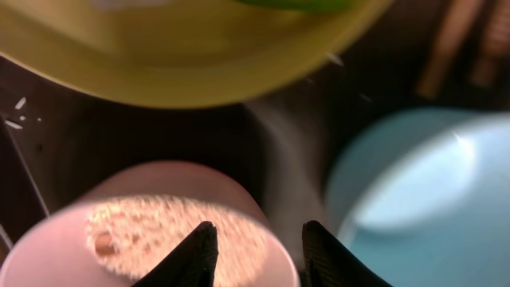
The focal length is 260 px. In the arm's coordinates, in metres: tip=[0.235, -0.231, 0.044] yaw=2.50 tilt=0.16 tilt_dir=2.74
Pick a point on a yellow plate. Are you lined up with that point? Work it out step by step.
Yellow plate: at (181, 54)
Going straight down, the gripper lands at: (241, 169)
Offset right in the picture ~ -0.025 m
Offset up in the picture ~ 0.059 m
Picture right, in the arm's axes = (cos(yaw), sin(yaw)) = (cos(2.50), sin(2.50)) = (-0.801, 0.598)
Picture up, in the arm's axes = (-sin(yaw), cos(yaw)) = (-0.598, -0.801)
Move = offset right * picture right + offset up * picture up = -0.025 * (-0.801, 0.598) + 0.059 * (-0.598, -0.801) = (-0.015, -0.062) m
Target = tip + move = (0.235, -0.231) + (-0.015, -0.062) = (0.220, -0.293) m
Length of the move = sqrt((-0.015)**2 + (-0.062)**2) = 0.064 m
Lined up (within 0.02 m)? 0.064 >= 0.02, so no
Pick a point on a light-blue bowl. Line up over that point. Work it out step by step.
Light-blue bowl: at (420, 175)
Going straight down, the gripper lands at: (241, 169)
Offset right in the picture ~ 0.106 m
Offset up in the picture ~ -0.010 m
Picture right, in the arm's axes = (cos(yaw), sin(yaw)) = (cos(2.50), sin(2.50)) = (-0.801, 0.598)
Picture up, in the arm's axes = (-sin(yaw), cos(yaw)) = (-0.598, -0.801)
Move = offset right * picture right + offset up * picture up = 0.106 * (-0.801, 0.598) + (-0.010) * (-0.598, -0.801) = (-0.079, 0.071) m
Target = tip + move = (0.235, -0.231) + (-0.079, 0.071) = (0.156, -0.160) m
Length of the move = sqrt((-0.079)**2 + 0.071**2) = 0.106 m
Lined up before the move (within 0.02 m)? 0.106 >= 0.02, so no
